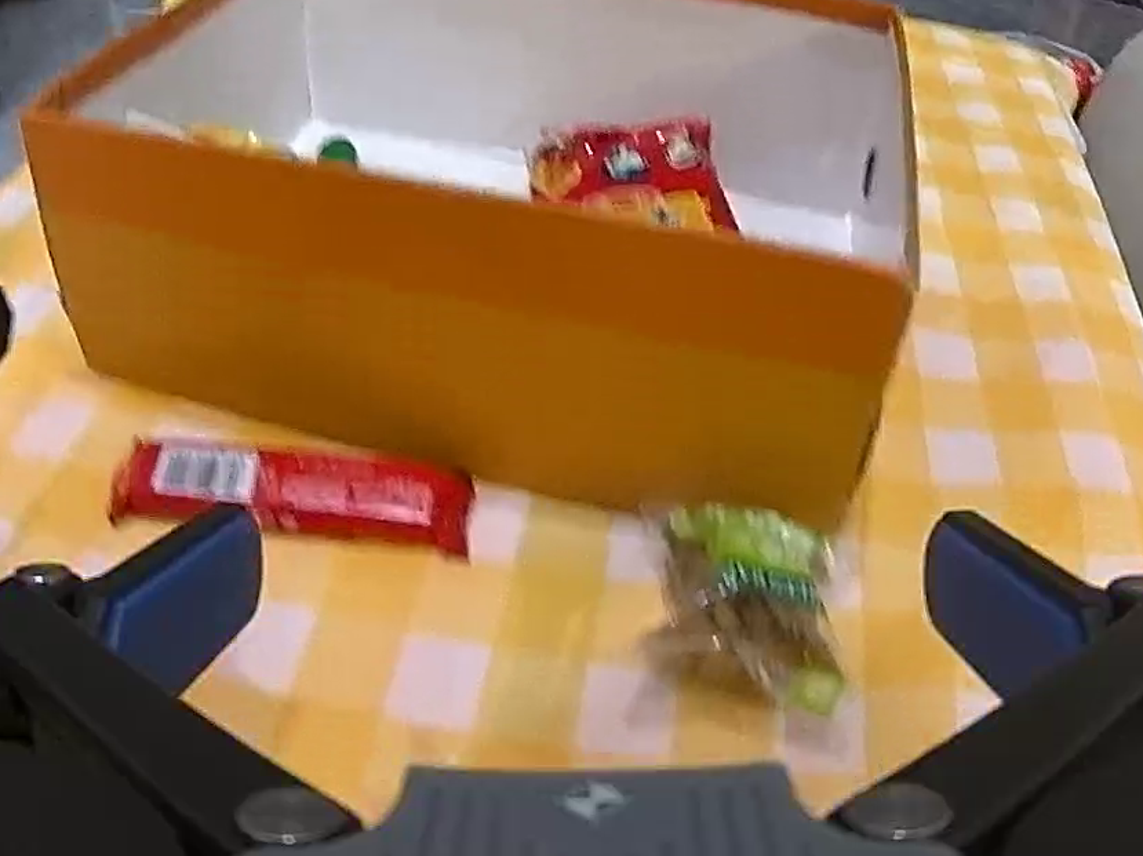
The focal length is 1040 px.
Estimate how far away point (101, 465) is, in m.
0.34
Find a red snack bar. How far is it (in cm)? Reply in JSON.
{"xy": [287, 485], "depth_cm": 32.5}
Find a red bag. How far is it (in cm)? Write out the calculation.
Location: (634, 174)
Edges: (528, 163), (716, 174)
Size in the image = √((716 - 528)² + (174 - 163)²) = 188 px
Real size ≈ 8.0 cm
Distance from the camera = focal length × real size / size in the image = 1040 × 8.0 / 188 = 44.3 cm
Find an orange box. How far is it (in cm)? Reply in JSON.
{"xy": [472, 328], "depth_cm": 31.2}
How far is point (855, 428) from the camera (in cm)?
29.9
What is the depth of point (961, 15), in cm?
197.6
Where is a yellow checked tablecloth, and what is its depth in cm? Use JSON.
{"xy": [1011, 309], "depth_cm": 45.4}
